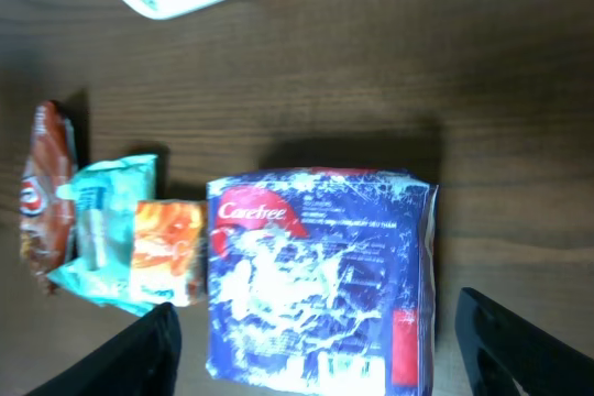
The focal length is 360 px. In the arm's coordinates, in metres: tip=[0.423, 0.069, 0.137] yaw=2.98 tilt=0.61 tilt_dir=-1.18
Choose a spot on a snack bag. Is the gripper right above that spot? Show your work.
Snack bag: pixel (171, 220)
Going straight down, the gripper lands at: (367, 281)
Error right in the picture ≈ -0.144 m
Error up in the picture ≈ 0.029 m
Picture right, in the arm's axes = (cos(yaw), sin(yaw)) = (cos(2.98), sin(2.98)) = (-0.987, 0.161)
Picture up, in the arm's axes = (-sin(yaw), cos(yaw)) = (-0.161, -0.987)
Move = error right × picture right + error up × picture up = -0.144 × (-0.987, 0.161) + 0.029 × (-0.161, -0.987) = (0.137, -0.052) m
Target = tip + move = (0.423, 0.069) + (0.137, -0.052) = (0.560, 0.017) m
Distance to move = √(0.137² + (-0.052)²) = 0.147 m
Lined up (within 0.02 m)? 0.147 ≥ 0.02, so no
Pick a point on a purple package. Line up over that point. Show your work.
Purple package: pixel (322, 292)
Going straight down, the gripper lands at: (367, 281)
Error right in the picture ≈ -0.022 m
Error up in the picture ≈ -0.007 m
Picture right, in the arm's axes = (cos(yaw), sin(yaw)) = (cos(2.98), sin(2.98)) = (-0.987, 0.161)
Picture up, in the arm's axes = (-sin(yaw), cos(yaw)) = (-0.161, -0.987)
Move = error right × picture right + error up × picture up = -0.022 × (-0.987, 0.161) + (-0.007) × (-0.161, -0.987) = (0.023, 0.003) m
Target = tip + move = (0.423, 0.069) + (0.023, 0.003) = (0.446, 0.072) m
Distance to move = √(0.023² + 0.003²) = 0.023 m
Lined up before moving (within 0.02 m)? 0.023 ≥ 0.02, so no
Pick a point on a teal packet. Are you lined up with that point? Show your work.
Teal packet: pixel (114, 183)
Going straight down, the gripper lands at: (367, 281)
Error right in the picture ≈ -0.195 m
Error up in the picture ≈ 0.056 m
Picture right, in the arm's axes = (cos(yaw), sin(yaw)) = (cos(2.98), sin(2.98)) = (-0.987, 0.161)
Picture up, in the arm's axes = (-sin(yaw), cos(yaw)) = (-0.161, -0.987)
Move = error right × picture right + error up × picture up = -0.195 × (-0.987, 0.161) + 0.056 × (-0.161, -0.987) = (0.183, -0.087) m
Target = tip + move = (0.423, 0.069) + (0.183, -0.087) = (0.606, -0.018) m
Distance to move = √(0.183² + (-0.087)²) = 0.203 m
Lined up (within 0.02 m)? 0.203 ≥ 0.02, so no
